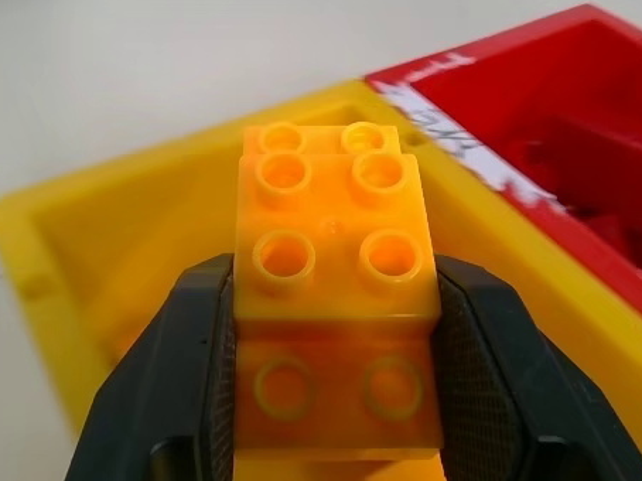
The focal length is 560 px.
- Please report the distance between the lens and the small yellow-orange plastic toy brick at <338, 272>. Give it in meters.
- 0.091 meters
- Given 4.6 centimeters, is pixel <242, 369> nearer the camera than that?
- nope
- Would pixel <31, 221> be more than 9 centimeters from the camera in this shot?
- yep
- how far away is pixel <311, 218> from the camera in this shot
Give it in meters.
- 0.097 meters
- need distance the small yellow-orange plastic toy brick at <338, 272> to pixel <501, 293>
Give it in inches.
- 1.0 inches
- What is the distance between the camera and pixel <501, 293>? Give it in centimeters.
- 8.1 centimeters
